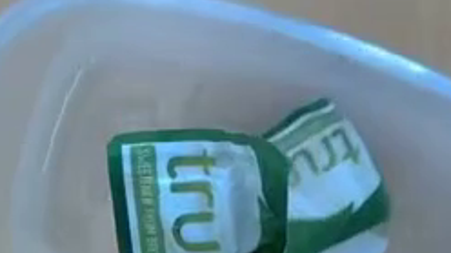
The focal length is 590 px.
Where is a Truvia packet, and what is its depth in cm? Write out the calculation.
Location: (197, 179)
Edge pixels: (118, 242), (284, 223)
Size in pixels = sqrt((284 - 118)**2 + (242 - 223)**2) = 167 px
Real size ~ 3.3 cm
Distance from the camera = focal length * real size / size in pixels = 590 * 3.3 / 167 = 11.7 cm
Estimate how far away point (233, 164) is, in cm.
11.5
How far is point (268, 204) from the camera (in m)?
0.117
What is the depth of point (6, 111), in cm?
17.4
